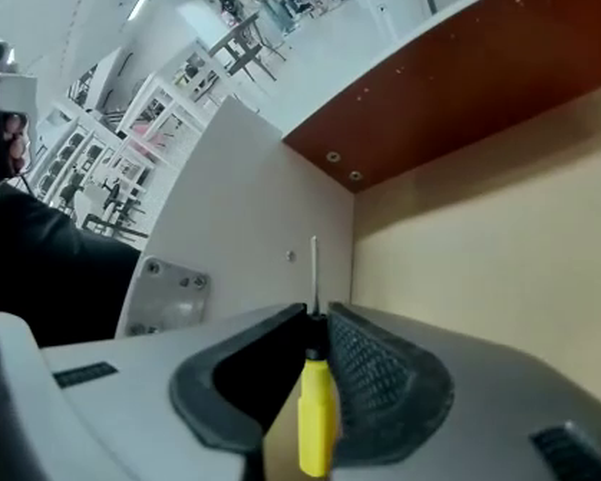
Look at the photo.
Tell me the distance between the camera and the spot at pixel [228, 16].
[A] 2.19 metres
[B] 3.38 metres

A

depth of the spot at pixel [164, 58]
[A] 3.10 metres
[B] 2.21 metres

A

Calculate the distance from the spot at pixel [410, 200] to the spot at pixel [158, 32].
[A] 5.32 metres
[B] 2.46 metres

A

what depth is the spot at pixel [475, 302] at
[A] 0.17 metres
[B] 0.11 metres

B

